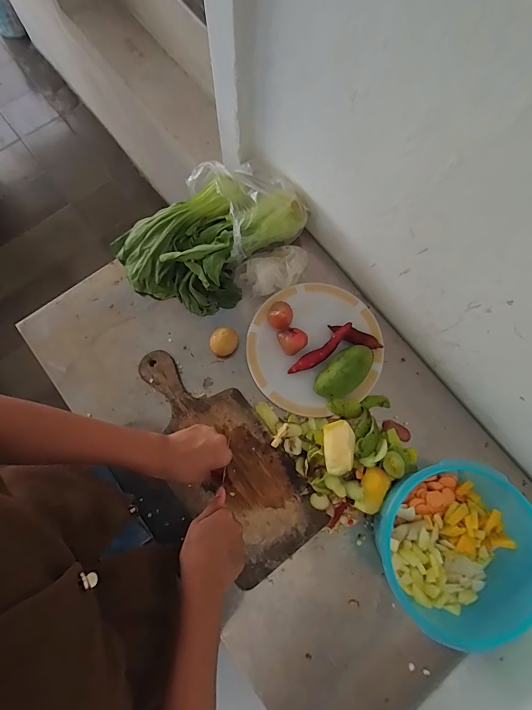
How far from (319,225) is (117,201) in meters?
1.263

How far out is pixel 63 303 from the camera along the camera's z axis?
620 millimetres

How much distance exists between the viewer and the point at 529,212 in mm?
320

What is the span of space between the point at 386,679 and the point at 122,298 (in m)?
0.699

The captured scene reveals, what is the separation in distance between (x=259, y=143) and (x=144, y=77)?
599 millimetres

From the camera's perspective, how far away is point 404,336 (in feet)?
2.015

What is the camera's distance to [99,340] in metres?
0.604

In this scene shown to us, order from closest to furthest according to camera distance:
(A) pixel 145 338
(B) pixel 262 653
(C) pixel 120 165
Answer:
1. (B) pixel 262 653
2. (A) pixel 145 338
3. (C) pixel 120 165

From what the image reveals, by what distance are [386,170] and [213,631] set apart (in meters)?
0.536

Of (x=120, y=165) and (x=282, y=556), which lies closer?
(x=282, y=556)

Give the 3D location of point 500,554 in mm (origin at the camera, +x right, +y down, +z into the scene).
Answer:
(325, 276, 497)

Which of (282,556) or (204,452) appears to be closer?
(204,452)

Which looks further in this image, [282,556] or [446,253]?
[282,556]

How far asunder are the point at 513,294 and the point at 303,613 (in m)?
0.495

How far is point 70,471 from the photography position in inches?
16.76

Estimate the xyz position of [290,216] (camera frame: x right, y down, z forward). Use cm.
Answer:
(3.9, -22.2, 57.8)

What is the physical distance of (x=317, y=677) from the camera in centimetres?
49.3

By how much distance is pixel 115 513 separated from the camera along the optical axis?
40.9 centimetres

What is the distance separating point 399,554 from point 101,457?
0.403 metres

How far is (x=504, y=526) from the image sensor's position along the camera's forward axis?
494mm

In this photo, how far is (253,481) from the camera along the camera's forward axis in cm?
54.3

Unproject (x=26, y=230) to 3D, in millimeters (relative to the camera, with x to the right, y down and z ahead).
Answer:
(-1007, -525, 1509)

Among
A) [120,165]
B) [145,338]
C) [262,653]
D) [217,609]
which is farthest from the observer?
[120,165]
